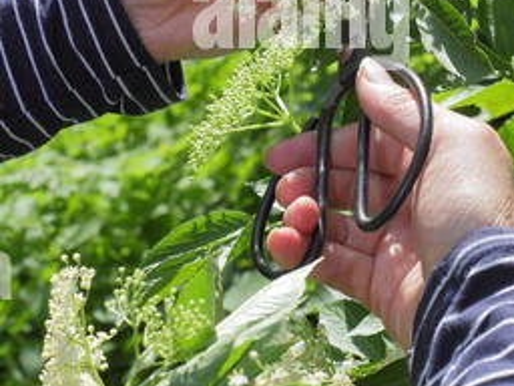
How far back from the lens is the scissors at pixel (362,161)? I need it in centimetres. Tell me briefly. 80.3 cm.
